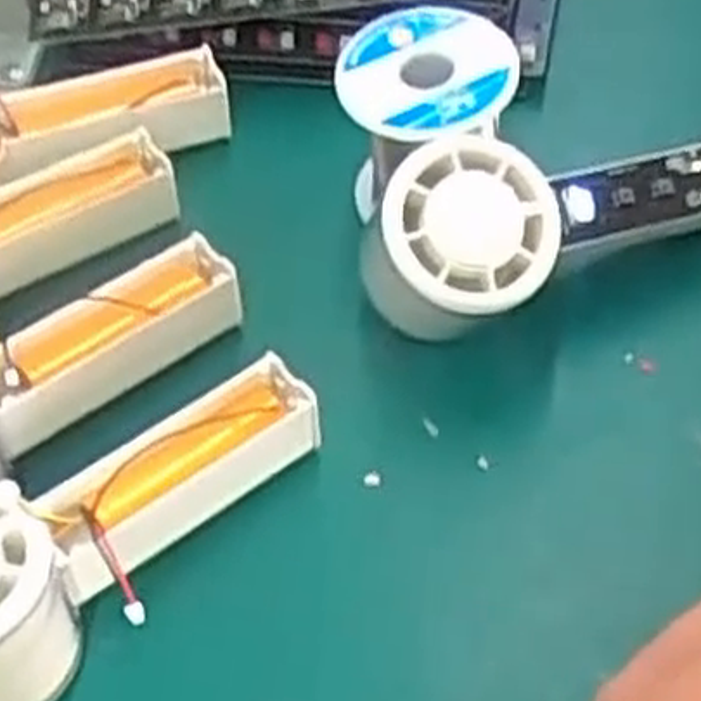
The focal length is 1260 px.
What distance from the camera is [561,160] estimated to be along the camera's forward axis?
670mm

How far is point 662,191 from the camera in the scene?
0.435 m

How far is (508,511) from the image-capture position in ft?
1.366

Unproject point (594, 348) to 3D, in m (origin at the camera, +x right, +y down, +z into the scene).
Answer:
(0.086, 0.000, 0.443)

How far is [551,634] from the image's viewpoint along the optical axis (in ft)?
1.301

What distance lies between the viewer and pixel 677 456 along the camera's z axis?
415 millimetres

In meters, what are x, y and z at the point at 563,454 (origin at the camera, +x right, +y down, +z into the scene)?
(0.072, 0.035, 0.421)

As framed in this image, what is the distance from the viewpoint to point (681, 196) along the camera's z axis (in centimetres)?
43.7

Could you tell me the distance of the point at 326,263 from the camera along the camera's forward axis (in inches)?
21.62

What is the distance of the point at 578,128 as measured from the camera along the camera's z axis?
0.664 metres

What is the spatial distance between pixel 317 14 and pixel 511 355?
0.571 feet

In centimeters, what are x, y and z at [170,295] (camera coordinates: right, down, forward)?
(-6.2, -1.9, 44.4)

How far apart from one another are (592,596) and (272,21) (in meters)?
0.271

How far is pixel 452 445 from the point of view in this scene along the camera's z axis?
0.428 metres

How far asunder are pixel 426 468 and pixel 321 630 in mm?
66
